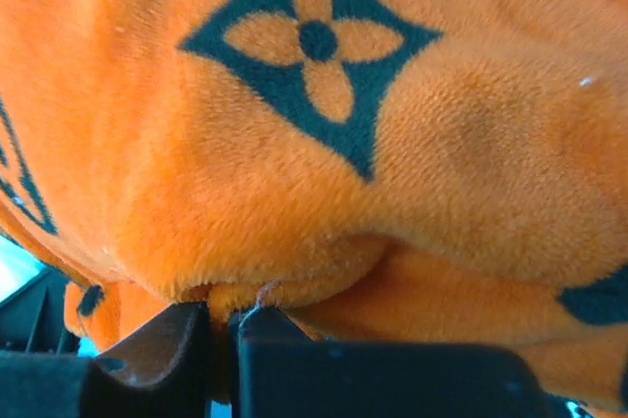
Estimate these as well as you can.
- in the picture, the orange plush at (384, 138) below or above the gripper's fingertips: Above.
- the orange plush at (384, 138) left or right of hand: Right.
